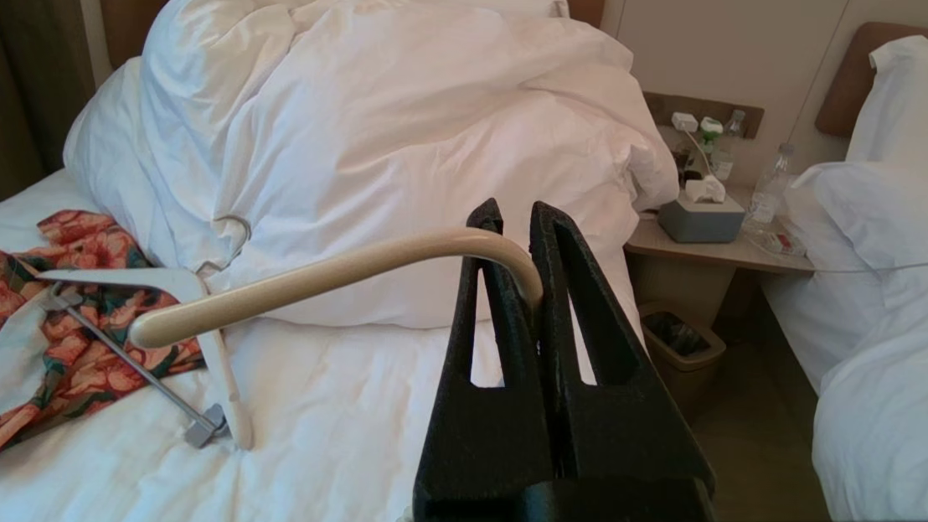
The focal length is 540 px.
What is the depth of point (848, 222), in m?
1.163
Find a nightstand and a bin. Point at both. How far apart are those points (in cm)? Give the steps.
Nightstand: pixel (682, 272), depth ≈ 140.6 cm
Bin: pixel (685, 348), depth ≈ 139.4 cm
Gap in the image plane ≈ 19.4 cm
Depth gap = 140.6 - 139.4 = 1.2 cm
Total distance = √(gap in the image plane² + depth gap²) = √(19.4² + 1.2²) = 19.4 cm
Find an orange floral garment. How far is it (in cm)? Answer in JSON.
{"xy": [90, 379], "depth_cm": 65.5}
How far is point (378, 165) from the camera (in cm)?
73.6
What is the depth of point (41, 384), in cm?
62.8
